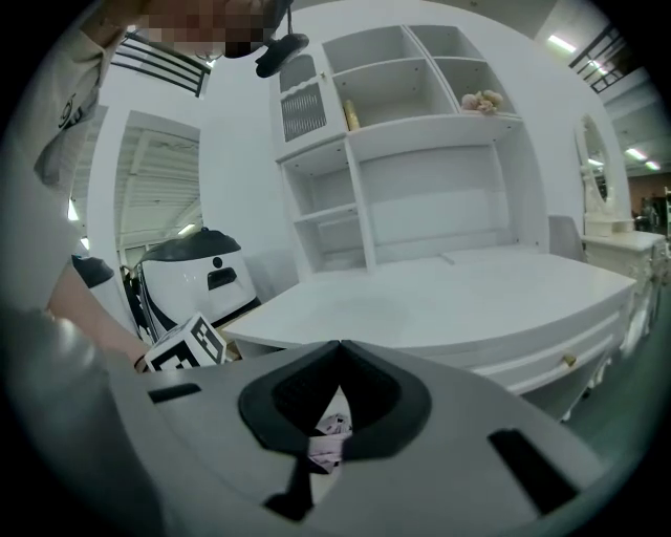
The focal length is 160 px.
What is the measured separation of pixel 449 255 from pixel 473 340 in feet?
1.753

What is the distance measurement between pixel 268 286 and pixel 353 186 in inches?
33.96

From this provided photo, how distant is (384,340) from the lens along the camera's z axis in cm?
20.0

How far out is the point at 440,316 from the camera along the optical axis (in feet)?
0.727

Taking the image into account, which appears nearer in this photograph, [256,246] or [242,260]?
[242,260]

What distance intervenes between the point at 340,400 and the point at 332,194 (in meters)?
0.790

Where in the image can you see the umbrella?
(328, 433)

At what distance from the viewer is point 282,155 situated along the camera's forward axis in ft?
1.710

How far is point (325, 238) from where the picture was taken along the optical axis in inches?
31.55

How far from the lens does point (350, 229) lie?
2.470 ft

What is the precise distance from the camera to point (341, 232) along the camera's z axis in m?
0.770

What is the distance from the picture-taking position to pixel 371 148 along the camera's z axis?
1.816 ft

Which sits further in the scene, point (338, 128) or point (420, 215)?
point (420, 215)

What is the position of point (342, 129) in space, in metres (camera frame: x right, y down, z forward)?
(0.013, -0.455, 0.437)

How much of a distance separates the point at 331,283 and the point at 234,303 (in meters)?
0.530

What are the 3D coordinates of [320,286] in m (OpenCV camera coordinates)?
(-0.060, 0.073, 0.522)

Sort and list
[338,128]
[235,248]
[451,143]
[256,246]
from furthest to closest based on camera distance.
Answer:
[256,246] > [235,248] > [451,143] > [338,128]

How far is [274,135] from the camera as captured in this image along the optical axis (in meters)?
0.517
